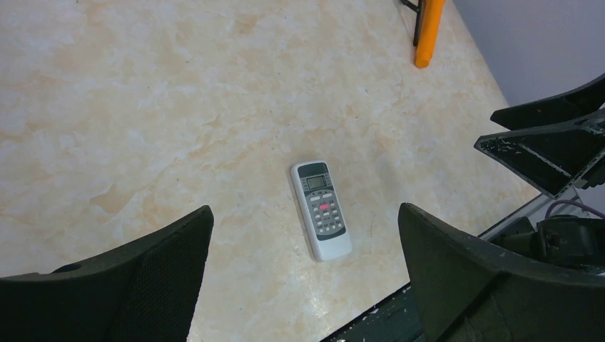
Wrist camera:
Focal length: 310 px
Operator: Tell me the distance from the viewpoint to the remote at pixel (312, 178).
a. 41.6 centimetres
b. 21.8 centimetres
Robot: a.
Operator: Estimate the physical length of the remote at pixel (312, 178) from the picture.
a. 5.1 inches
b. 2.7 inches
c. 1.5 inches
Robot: a.
